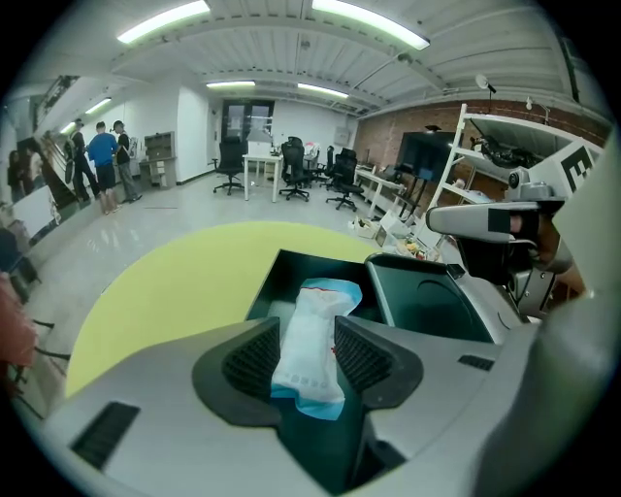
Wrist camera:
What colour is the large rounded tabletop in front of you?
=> The rounded tabletop is yellow-green.
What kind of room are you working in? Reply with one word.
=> Office
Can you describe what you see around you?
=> A white and light-blue packet is between the gripper's dark ridged fingers, above a dark green container by a rounded table. Beyond it is a bright room with black office chairs, desks and a brick wall with metal shelving in front of it. A few people are standing over on the left.
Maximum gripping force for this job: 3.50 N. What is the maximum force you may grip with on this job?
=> The maximum gripping force is 3.50 N.
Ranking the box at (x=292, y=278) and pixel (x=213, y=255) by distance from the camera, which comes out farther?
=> pixel (x=213, y=255)
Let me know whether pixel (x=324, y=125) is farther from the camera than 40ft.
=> nope
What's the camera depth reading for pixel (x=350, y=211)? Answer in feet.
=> ~10.2ft
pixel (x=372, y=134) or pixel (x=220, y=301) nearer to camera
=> pixel (x=220, y=301)
